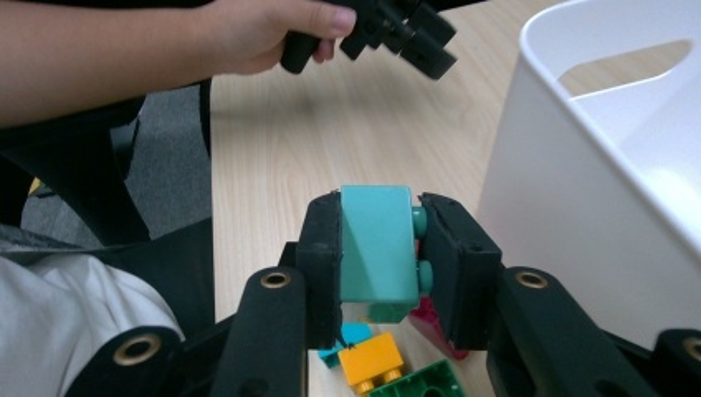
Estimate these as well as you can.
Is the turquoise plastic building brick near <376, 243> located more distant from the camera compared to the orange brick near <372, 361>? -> no
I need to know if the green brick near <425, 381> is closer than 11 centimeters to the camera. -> no
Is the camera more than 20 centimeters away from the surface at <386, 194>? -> no
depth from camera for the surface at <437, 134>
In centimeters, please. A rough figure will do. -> Roughly 33 centimeters from the viewpoint.
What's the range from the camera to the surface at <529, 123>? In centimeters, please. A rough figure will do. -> It's 15 centimeters away.
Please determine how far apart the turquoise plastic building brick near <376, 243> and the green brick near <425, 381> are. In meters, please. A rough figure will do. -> Straight line: 0.14 meters.
